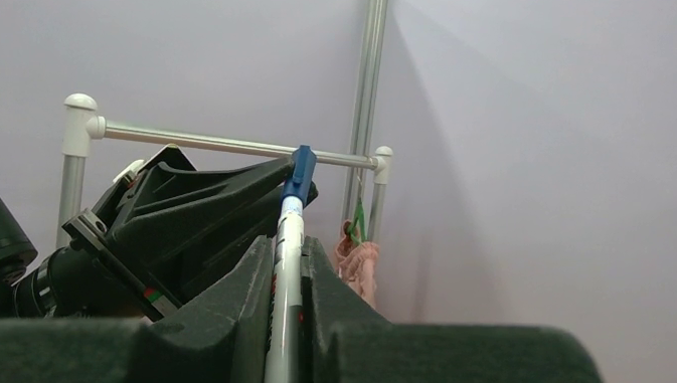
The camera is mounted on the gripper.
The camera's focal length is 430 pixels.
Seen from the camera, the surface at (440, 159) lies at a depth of 80.8 cm.
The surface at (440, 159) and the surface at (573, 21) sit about 29.1 cm from each other.
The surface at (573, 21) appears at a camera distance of 65.2 cm.
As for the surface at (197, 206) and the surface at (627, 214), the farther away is the surface at (627, 214).
